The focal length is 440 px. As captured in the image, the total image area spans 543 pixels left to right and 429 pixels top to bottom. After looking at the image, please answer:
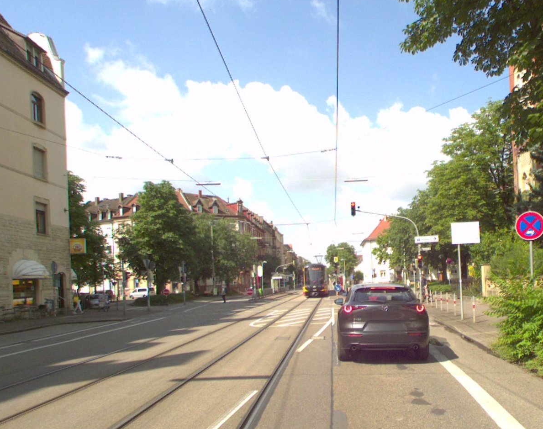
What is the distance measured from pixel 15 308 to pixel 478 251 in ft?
86.7

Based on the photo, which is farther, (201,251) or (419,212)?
(201,251)

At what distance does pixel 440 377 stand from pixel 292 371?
2.50m

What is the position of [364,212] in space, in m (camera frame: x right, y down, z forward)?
(6.04, -0.11, 27.77)

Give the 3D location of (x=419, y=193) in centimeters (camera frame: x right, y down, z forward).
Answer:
(1856, -260, 5324)

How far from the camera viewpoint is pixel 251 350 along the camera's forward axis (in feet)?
33.9

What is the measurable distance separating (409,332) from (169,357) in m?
5.42

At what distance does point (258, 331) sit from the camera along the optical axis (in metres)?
14.6

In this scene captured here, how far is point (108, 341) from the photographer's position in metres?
15.3

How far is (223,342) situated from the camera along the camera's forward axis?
12.1m

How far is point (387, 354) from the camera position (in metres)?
8.14

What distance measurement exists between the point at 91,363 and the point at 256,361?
381 centimetres

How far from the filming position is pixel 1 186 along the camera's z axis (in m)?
28.5

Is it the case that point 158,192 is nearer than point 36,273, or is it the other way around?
point 36,273

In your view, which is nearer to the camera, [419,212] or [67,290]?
[67,290]

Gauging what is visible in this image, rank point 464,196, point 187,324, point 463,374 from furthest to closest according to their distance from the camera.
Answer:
1. point 464,196
2. point 187,324
3. point 463,374

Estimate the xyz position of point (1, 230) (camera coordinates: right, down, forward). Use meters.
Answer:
(-14.43, 1.17, 27.95)

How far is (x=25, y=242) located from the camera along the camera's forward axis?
97.0ft

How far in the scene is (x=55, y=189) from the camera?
109 ft

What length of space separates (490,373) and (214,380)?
4.53 meters

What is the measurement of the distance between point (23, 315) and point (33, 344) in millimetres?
13282

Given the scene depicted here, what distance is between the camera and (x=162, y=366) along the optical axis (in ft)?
29.3

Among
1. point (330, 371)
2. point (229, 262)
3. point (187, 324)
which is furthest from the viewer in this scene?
point (229, 262)
